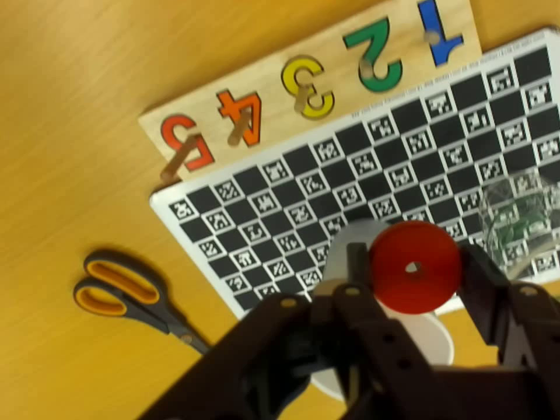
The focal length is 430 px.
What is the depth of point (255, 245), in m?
0.338
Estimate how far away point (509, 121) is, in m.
0.284
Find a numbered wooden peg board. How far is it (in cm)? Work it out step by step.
Pixel: (375, 39)
Edge pixels: (296, 43), (328, 121)
Apparent size = √((328 - 296)² + (121 - 43)²) = 84 px
Physical size ≈ 5.2 cm
Distance from the camera = focal length × physical size / apparent size = 430 × 5.2 / 84 = 26.6 cm
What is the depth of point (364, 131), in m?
0.289
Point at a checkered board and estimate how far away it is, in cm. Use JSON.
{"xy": [402, 162], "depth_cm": 30.1}
